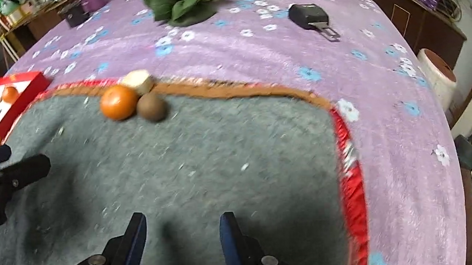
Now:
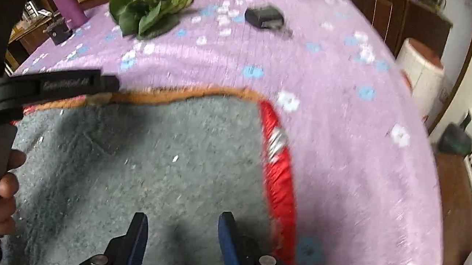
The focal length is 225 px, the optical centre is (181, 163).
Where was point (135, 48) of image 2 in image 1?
[170, 34]
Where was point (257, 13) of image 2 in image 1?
[304, 11]
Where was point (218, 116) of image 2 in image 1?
[287, 120]
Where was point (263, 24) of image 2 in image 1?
[309, 23]
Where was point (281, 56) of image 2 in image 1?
[333, 61]
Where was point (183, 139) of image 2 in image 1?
[250, 144]
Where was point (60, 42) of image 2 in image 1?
[76, 24]
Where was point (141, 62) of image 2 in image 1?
[181, 49]
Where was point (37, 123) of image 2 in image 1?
[55, 111]
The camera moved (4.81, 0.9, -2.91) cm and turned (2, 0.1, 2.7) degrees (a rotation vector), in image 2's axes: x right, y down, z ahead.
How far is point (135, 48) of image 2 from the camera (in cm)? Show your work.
Same point in image 1: (170, 34)
Lens distortion: too large to triangulate
Estimated depth ≈ 31.3 cm
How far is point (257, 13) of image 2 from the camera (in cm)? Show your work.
Same point in image 1: (304, 11)
Lens distortion: too large to triangulate
Estimated depth ≈ 25.5 cm
